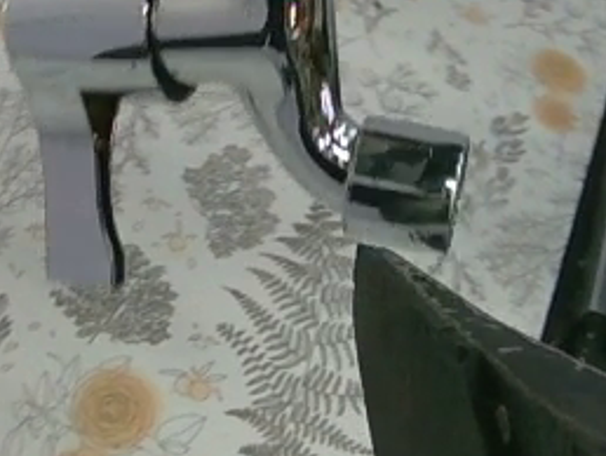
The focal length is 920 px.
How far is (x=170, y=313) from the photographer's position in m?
0.468

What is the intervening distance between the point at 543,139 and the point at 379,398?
501 millimetres

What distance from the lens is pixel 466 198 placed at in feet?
1.862

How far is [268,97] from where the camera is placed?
0.510 feet

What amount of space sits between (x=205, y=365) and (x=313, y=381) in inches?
2.17

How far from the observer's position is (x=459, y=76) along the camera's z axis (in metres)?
0.621

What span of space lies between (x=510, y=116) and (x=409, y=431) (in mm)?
515

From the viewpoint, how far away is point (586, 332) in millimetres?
541

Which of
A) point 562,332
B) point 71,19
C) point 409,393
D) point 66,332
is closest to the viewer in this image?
point 409,393

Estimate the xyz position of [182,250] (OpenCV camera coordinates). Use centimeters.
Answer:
(-6.5, 1.2, 48.9)

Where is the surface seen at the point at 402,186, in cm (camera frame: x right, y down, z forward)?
(1.7, -0.7, 16.3)

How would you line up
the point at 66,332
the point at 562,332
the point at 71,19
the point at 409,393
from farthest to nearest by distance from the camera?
the point at 562,332 → the point at 66,332 → the point at 71,19 → the point at 409,393

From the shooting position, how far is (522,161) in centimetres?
59.7

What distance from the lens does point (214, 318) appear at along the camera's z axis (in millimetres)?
476

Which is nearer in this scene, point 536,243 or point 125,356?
point 125,356

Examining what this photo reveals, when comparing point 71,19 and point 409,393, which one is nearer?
point 409,393

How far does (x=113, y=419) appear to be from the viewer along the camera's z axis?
431mm

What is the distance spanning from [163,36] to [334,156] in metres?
0.036

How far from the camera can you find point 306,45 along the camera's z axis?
0.151 meters

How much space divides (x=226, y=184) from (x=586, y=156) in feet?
0.788

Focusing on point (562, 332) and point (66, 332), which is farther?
point (562, 332)

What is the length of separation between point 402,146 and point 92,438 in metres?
0.305

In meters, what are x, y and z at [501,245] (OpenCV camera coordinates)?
(0.111, 0.009, 0.557)
